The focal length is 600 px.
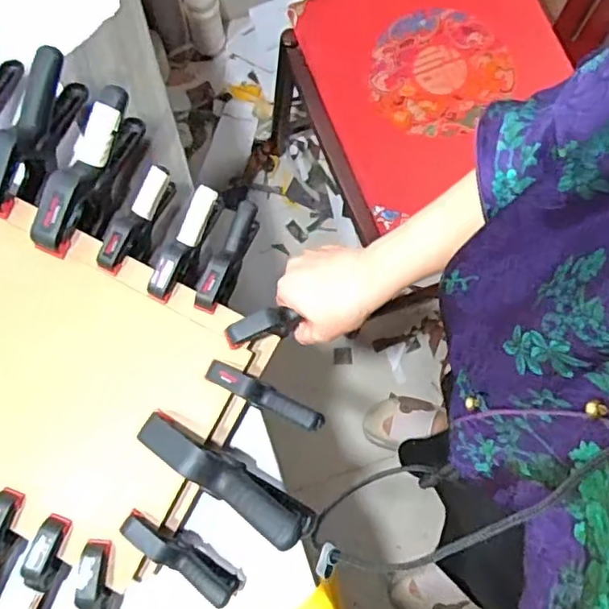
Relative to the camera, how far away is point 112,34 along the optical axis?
2.268 feet

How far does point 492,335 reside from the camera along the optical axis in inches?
14.64

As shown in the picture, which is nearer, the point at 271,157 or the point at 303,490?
the point at 303,490

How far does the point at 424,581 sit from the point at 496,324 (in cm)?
104.5

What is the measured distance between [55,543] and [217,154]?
1144 millimetres

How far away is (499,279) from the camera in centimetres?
37.1

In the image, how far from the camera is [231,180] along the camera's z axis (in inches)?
57.94

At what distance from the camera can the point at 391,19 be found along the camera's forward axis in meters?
1.080

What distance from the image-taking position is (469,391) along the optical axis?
391mm

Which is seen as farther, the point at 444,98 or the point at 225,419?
the point at 444,98

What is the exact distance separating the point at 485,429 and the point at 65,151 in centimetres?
54.4

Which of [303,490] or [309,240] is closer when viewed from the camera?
[303,490]

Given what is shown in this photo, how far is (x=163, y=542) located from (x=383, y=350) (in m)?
0.991

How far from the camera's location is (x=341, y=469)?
51.05 inches

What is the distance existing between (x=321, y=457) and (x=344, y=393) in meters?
0.163

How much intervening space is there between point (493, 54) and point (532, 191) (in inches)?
32.34

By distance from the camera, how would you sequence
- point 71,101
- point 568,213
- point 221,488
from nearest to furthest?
point 568,213 → point 221,488 → point 71,101

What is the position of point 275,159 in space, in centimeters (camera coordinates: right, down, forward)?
(-7.5, -36.8, 153.5)

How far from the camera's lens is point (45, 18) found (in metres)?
0.761

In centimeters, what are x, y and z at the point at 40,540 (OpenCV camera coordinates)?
(-22.8, 20.3, 52.1)

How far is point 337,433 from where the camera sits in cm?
133.2

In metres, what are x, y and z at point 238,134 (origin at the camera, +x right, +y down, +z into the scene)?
(-0.170, -0.437, 1.547)

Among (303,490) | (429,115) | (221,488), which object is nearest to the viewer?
(221,488)
